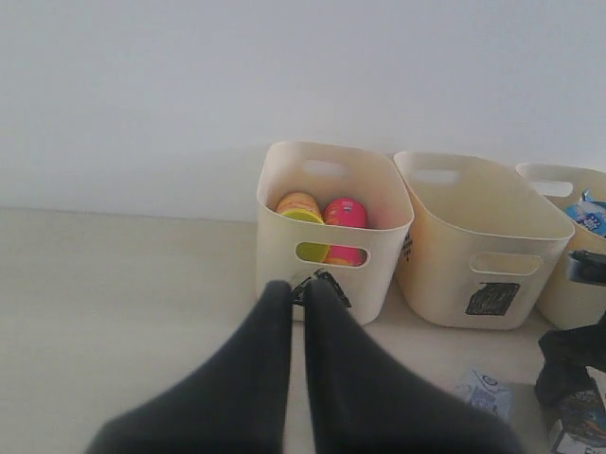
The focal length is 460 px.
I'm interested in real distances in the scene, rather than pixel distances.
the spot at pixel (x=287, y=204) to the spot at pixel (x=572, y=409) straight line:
36.6 centimetres
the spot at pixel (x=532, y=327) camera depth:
59.9 centimetres
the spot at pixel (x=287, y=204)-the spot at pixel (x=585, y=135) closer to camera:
the spot at pixel (x=287, y=204)
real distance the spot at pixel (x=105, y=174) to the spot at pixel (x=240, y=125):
21.2 centimetres
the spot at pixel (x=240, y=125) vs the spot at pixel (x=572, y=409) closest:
the spot at pixel (x=572, y=409)
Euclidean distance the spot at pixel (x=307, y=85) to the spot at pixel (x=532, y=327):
43.3 centimetres
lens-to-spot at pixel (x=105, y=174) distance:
68.8 centimetres
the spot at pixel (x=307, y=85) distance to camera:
64.4 centimetres
